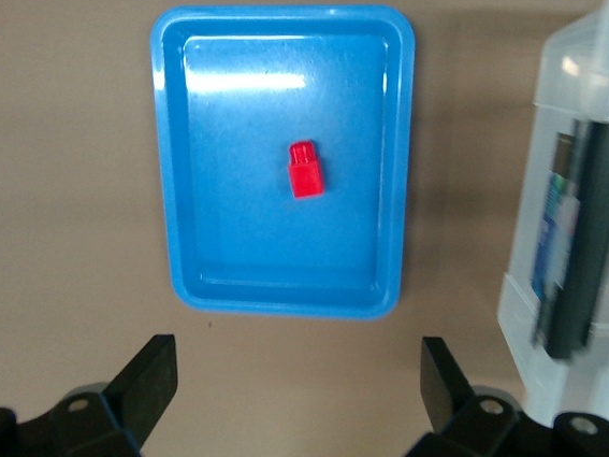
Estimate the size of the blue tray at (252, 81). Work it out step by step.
Physical size ≈ 32.8 cm
Opposite edges: (283, 6), (283, 313)
Apparent size = 313 - 6 = 307 px
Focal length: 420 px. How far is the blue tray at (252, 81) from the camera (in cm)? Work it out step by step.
Depth = focal length × physical size / apparent size = 420 × 32.8 / 307 = 44.9 cm
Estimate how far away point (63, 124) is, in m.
0.47
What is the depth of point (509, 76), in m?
0.42
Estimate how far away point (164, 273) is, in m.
0.52
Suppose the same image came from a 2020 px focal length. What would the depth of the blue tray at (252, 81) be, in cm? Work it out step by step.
Depth = focal length × physical size / apparent size = 2020 × 32.8 / 307 = 215.8 cm
